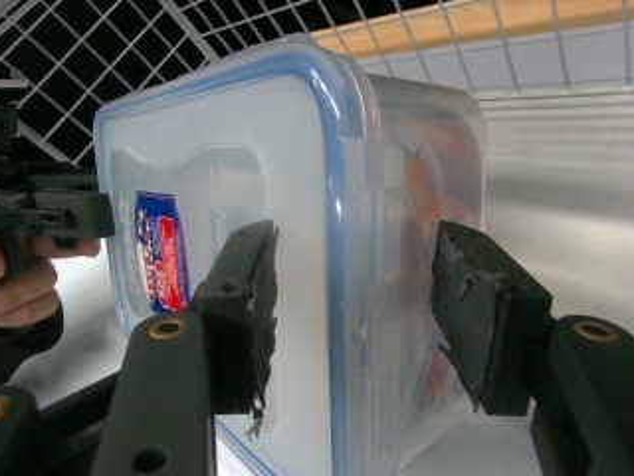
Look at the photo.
[request] Find the container. Give the pixel, then the depth in cm. Don't guess: give "null" if it isn't shown.
[reply] (329, 199), 8.3 centimeters
[request] Work out how far the spot at (280, 64) is from the camera's viewpoint. [cm] Digits only.
[reply] 9.1
[request] How far into the scene is the spot at (357, 429), counting from the camera in cm? Digits only.
[reply] 8.9
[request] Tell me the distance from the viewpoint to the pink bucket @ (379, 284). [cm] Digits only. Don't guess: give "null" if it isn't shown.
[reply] null
